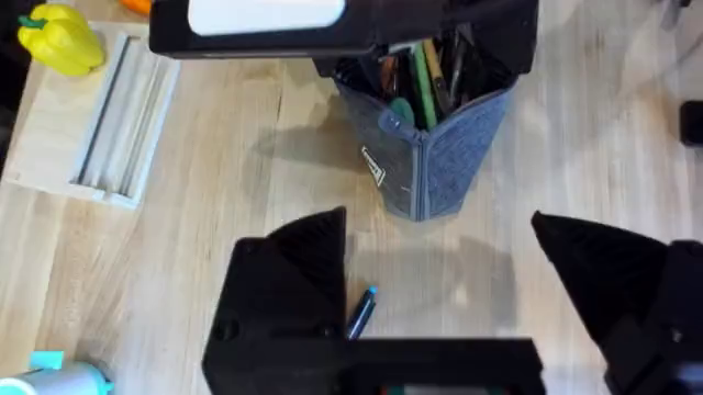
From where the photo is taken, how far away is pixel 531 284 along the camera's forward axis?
1.246 ft

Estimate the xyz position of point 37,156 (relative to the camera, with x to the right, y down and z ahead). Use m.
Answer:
(-0.311, -0.045, 0.400)

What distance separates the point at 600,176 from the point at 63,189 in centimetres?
52.6

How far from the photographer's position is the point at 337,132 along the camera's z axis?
0.432 m

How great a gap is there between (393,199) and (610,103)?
247 millimetres

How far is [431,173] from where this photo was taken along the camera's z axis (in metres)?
0.322

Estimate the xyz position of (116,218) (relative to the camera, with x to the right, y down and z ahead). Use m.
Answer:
(-0.254, 0.019, 0.439)

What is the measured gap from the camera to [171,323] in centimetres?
40.7

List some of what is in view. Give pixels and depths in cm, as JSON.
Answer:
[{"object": "light wooden tray", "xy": [95, 121], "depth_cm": 40.6}, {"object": "yellow toy pepper", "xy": [60, 40], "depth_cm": 36.4}]

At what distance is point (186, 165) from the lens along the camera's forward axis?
1.454 ft

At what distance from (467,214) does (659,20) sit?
29.3cm

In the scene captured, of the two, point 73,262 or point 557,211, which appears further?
point 73,262

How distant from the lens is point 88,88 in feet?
1.337

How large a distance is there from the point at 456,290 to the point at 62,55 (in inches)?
16.99

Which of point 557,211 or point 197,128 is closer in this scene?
point 557,211

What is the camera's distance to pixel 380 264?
39.7 cm

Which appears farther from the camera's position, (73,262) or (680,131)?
(73,262)

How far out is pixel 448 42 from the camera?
0.396 meters
